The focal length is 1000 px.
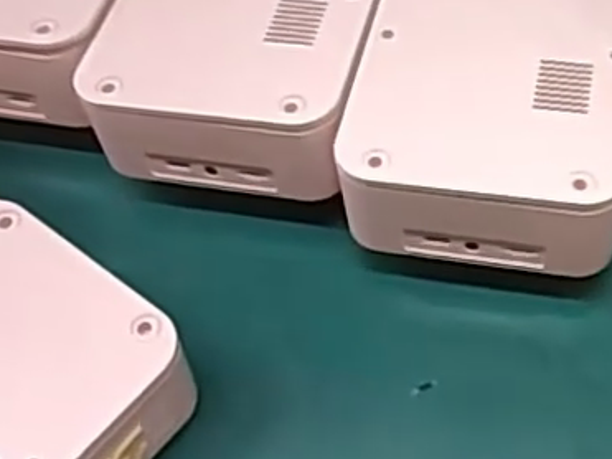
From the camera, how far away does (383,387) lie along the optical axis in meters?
0.35

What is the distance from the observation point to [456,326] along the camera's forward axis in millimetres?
360

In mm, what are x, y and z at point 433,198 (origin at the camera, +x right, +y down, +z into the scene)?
(43, -10, 328)

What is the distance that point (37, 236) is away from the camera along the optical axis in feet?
1.15

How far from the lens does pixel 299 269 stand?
0.38m

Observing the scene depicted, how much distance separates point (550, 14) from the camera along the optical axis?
356 mm

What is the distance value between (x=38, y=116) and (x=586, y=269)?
0.22 m

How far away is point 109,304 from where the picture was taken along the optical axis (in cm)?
33.1

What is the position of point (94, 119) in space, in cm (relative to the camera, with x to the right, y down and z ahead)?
(-7.5, -4.0, 37.2)

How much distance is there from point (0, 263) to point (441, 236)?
14.7cm

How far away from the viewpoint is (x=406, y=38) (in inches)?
14.14

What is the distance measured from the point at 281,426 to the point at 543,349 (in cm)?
9.7

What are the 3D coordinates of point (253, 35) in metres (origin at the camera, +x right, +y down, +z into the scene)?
(-0.018, -0.071, 0.368)

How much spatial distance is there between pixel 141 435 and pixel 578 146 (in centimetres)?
17.0

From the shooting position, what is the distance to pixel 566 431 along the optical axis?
0.34 m

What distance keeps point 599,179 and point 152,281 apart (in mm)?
167

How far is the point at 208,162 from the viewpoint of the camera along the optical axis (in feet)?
1.22

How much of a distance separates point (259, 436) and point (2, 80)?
17.2cm
